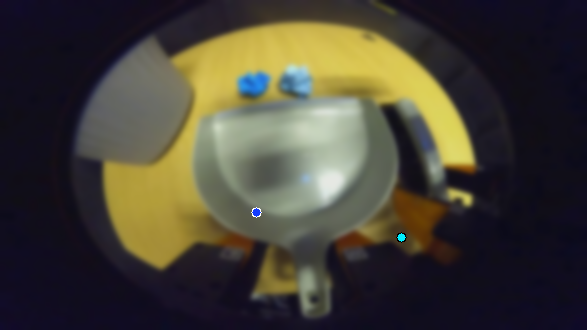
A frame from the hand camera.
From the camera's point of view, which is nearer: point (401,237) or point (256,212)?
Between point (401,237) and point (256,212), the one that comes first in depth is point (256,212).
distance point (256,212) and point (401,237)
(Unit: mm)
Point (401,237) lies at a distance from point (256,212) of about 218 millimeters.
